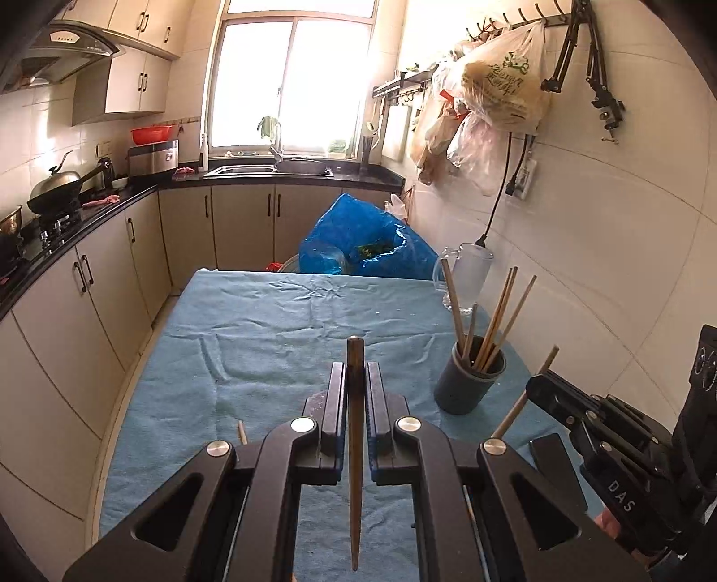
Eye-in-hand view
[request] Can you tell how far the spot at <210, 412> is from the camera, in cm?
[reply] Roughly 31.4 cm from the viewpoint.
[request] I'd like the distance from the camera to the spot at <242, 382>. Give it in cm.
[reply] Roughly 36.9 cm from the viewpoint.
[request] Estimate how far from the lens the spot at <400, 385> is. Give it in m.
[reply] The spot at <400, 385> sits about 0.415 m away.
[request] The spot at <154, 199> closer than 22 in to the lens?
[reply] no
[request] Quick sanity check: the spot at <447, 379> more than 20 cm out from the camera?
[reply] yes
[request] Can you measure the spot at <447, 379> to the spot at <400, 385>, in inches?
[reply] 3.1 in or so.
